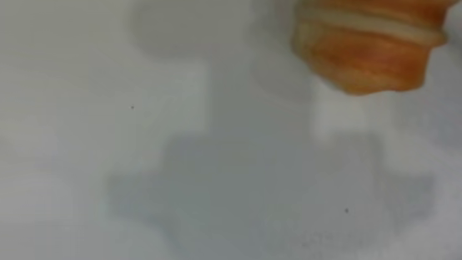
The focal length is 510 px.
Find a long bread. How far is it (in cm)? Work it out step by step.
Location: (366, 44)
Opposite edges: (291, 42), (444, 42)
Size in the image = 444 − 291 = 153 px
Physical size ≈ 5.9 cm
Depth = focal length × physical size ÷ size in the image = 510 × 5.9 ÷ 153 = 19.7 cm
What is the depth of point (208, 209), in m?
0.257
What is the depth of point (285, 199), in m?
0.253
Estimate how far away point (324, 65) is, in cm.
20.5
